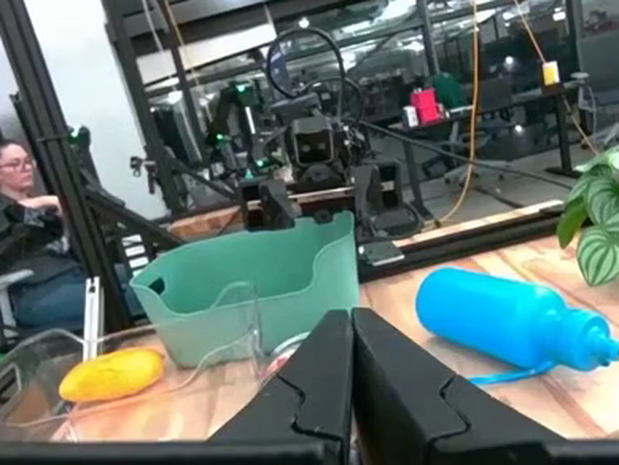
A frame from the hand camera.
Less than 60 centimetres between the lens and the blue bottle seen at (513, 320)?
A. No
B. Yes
B.
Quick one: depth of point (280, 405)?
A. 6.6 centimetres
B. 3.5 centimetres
A.
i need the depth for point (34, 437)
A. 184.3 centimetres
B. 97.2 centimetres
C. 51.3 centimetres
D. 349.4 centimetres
C.
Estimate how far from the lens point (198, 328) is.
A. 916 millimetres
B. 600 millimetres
B.
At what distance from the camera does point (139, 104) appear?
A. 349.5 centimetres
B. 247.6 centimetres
A.
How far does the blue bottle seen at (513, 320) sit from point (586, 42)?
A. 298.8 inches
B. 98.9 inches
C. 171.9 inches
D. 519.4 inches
C.
